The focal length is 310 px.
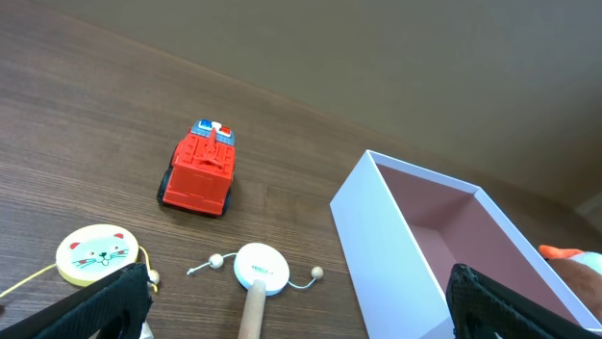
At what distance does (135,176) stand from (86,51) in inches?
10.21

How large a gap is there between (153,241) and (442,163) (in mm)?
644

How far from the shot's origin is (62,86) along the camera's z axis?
1.167 feet

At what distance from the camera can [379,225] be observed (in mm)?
297

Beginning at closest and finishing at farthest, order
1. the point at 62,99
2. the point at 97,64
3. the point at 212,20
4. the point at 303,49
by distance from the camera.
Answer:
the point at 62,99, the point at 97,64, the point at 212,20, the point at 303,49

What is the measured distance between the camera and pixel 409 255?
0.252 m

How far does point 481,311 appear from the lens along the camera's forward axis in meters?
0.078

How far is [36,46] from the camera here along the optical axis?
1.282ft

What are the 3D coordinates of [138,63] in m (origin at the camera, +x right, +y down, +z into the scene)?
(-0.246, -0.162, 0.470)

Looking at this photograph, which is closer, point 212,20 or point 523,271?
point 523,271

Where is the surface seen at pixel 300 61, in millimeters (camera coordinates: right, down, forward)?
(-1, -198, 572)

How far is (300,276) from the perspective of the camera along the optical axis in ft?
0.966

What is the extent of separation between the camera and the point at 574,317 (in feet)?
0.975

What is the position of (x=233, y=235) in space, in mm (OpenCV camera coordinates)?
(-65, 63, 298)

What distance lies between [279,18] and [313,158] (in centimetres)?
24.8

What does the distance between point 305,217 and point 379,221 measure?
95 mm

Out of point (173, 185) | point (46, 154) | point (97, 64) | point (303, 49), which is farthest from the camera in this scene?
point (303, 49)

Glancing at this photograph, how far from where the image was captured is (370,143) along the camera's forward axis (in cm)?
62.0

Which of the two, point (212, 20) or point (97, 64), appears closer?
point (97, 64)

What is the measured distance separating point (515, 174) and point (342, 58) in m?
0.576

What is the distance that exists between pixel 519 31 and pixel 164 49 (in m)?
0.645

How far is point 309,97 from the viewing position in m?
0.619

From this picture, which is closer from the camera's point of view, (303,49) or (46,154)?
(46,154)
